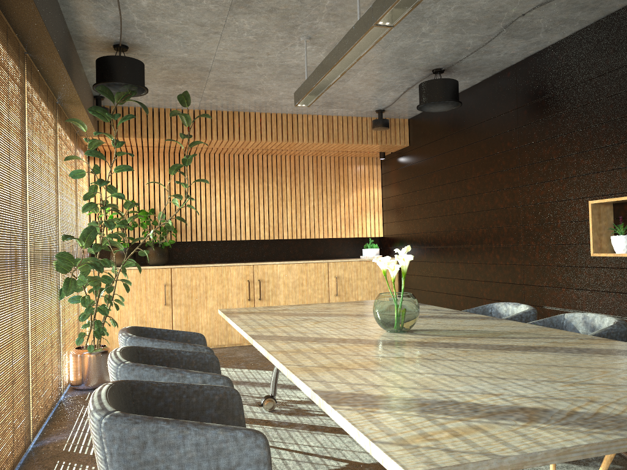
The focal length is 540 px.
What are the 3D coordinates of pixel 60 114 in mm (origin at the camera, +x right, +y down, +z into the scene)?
(-2732, -1308, 5874)

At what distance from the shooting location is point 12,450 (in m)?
3.62

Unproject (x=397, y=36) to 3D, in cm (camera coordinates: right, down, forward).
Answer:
(81, -192, 525)

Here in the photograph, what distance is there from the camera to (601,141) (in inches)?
196

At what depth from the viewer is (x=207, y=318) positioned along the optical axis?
26.9 ft

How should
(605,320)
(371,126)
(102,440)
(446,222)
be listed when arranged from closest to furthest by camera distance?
(102,440)
(605,320)
(446,222)
(371,126)

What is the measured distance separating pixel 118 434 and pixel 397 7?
8.90 feet

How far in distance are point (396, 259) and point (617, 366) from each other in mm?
1415

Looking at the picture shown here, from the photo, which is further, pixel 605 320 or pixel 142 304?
pixel 142 304

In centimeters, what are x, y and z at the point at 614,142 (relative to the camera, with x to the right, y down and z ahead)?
(268, -82, 484)

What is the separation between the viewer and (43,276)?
4.74 meters

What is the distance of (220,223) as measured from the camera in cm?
891

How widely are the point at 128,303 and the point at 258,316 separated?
4.12m

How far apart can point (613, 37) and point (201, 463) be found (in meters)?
4.94

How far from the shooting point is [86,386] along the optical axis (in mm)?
5847

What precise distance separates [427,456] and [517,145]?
5369 mm

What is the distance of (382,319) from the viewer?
3.35 m

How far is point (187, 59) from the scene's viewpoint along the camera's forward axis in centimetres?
570

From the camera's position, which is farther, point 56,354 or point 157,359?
point 56,354

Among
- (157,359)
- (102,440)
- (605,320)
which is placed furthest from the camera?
(605,320)

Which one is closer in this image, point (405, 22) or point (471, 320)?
point (471, 320)

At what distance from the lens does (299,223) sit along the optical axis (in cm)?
929

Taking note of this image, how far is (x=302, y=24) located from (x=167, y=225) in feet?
9.10
